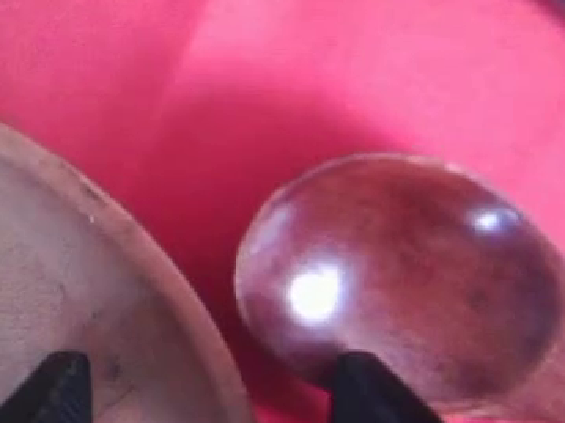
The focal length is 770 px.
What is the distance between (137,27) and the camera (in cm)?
11.9

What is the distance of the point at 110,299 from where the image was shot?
123 mm

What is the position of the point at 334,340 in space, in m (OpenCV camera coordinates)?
(0.008, 0.020, 0.122)

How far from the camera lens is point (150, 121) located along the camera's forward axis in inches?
4.78

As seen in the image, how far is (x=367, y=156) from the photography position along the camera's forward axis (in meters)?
0.113

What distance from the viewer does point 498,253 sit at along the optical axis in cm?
12.0

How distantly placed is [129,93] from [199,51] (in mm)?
13

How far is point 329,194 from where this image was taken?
11.3 centimetres

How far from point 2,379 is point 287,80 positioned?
67 millimetres

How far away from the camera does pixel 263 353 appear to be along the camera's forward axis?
0.129m

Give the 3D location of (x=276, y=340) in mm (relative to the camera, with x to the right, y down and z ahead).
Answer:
(-1, 20, 119)

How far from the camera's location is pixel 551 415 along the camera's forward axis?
0.414 feet

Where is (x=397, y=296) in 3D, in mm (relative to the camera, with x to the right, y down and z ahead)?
(17, 13, 122)

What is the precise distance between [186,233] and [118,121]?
0.021 m

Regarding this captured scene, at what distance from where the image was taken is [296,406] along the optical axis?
0.132 metres

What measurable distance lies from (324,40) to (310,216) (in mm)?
28

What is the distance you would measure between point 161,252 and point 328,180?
1.15 inches

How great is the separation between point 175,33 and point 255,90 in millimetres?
15
